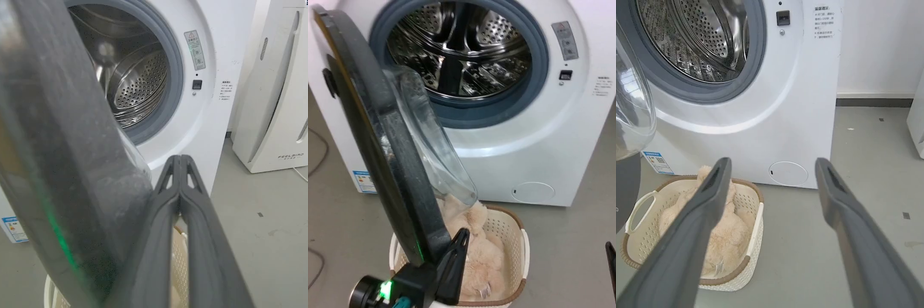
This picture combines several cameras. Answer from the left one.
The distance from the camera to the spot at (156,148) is 56 cm.
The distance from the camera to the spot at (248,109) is 88 cm.
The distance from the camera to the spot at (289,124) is 76 cm.
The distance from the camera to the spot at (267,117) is 79 cm.
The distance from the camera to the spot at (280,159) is 89 cm.
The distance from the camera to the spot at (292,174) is 94 cm.
